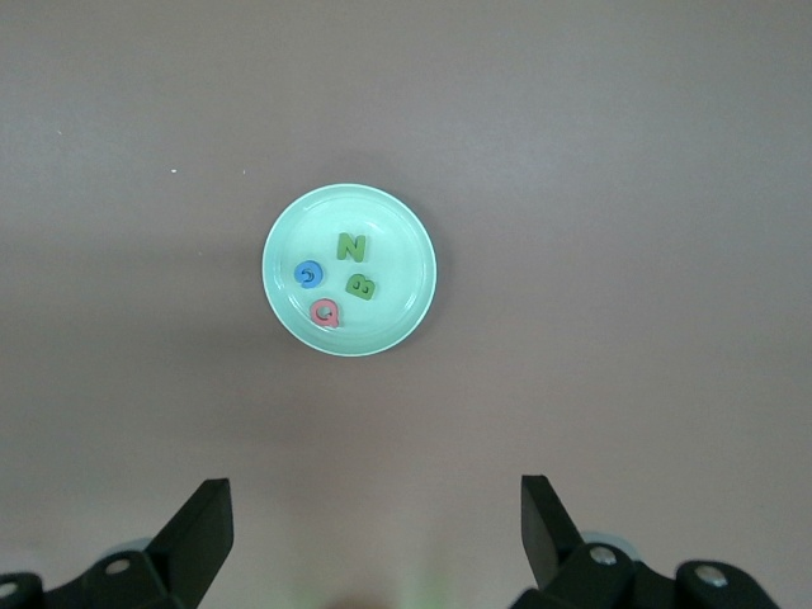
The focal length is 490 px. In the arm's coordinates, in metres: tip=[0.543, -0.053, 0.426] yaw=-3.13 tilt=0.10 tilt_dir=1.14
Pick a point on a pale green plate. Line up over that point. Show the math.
Pale green plate: pixel (376, 292)
Spot straight below the gripper: (411, 283)
Error right in the image ≈ -0.041 m
Error up in the image ≈ -0.011 m
Image right, in the arm's axes = (cos(yaw), sin(yaw)) = (cos(-3.13), sin(-3.13)) = (-1.000, -0.012)
Image up, in the arm's axes = (-sin(yaw), cos(yaw)) = (0.012, -1.000)
Move = error right × image right + error up × image up = -0.041 × (-1.000, -0.012) + (-0.011) × (0.012, -1.000) = (0.041, 0.011) m
New position = tip + move = (0.543, -0.053) + (0.041, 0.011) = (0.584, -0.042) m
Distance to move = √(0.041² + 0.011²) = 0.042 m
Lined up before moving (within 0.02 m)? 0.042 ≥ 0.02, so no
